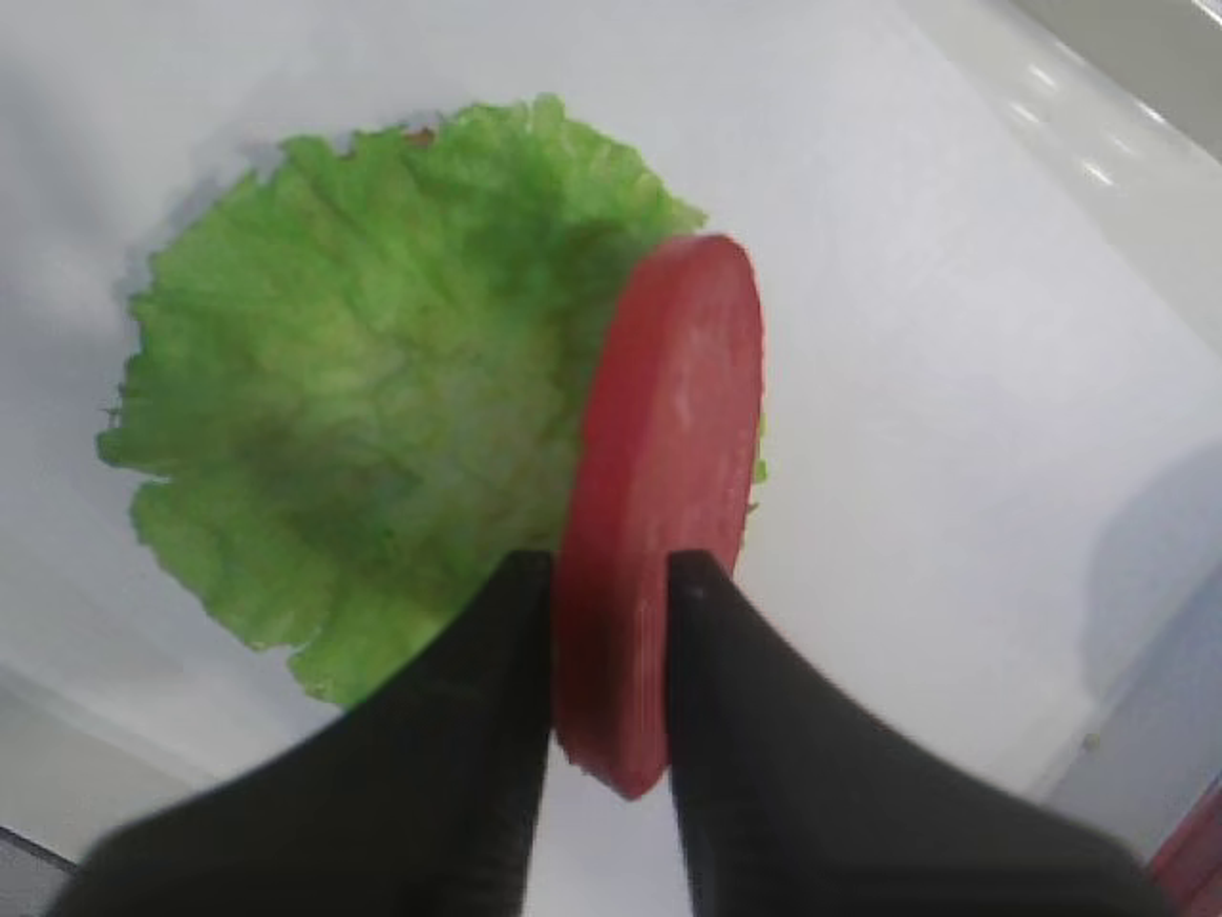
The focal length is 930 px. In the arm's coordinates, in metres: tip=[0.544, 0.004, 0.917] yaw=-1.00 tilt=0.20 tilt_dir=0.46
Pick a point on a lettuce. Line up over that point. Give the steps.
Lettuce: pixel (363, 367)
Where the gripper would land: (612, 621)
Gap right in the image ≈ -0.044 m
Gap up in the image ≈ 0.027 m
Image right, in the arm's axes = (cos(yaw), sin(yaw)) = (cos(-1.00), sin(-1.00)) = (0.540, -0.841)
Image up, in the arm's axes = (-sin(yaw), cos(yaw)) = (0.841, 0.540)
Move = gap right × image right + gap up × image up = -0.044 × (0.540, -0.841) + 0.027 × (0.841, 0.540) = (-0.001, 0.052) m
Goal = tip + move = (0.544, 0.004) + (-0.001, 0.052) = (0.543, 0.056) m
Length of the move = √((-0.001)² + 0.052²) = 0.052 m
Lined up to begin with (within 0.02 m)? 0.052 ≥ 0.02, so no
